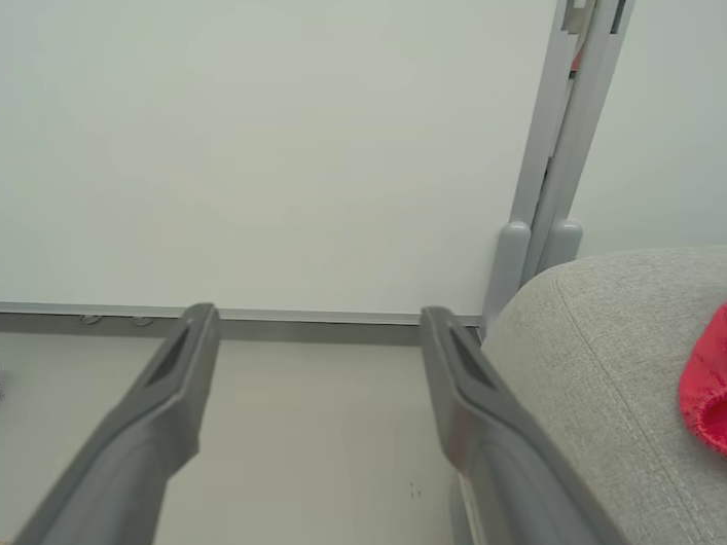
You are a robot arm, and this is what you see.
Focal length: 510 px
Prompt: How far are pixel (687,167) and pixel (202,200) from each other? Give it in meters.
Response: Straight line: 0.63 m.

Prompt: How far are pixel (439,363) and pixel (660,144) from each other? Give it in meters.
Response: Straight line: 0.69 m.

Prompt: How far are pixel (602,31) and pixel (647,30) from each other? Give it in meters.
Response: Straight line: 0.05 m.

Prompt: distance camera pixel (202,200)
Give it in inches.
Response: Somewhere near 27 in.

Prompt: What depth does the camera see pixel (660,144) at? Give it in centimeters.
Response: Maybe 67 cm.

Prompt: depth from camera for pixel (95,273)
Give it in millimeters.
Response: Its depth is about 741 mm.

